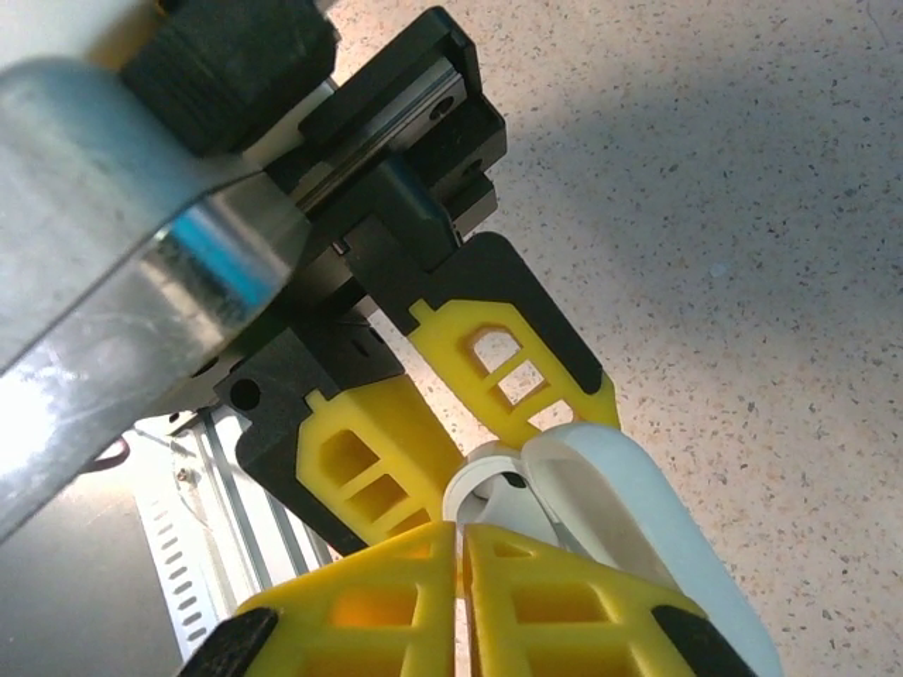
Move the jaws to point at the lid at [644, 515]: how far each way?
1: 3 centimeters left; 1 centimeter up
2: 3 centimeters right; 1 centimeter up

2: 3 centimeters right; 1 centimeter up

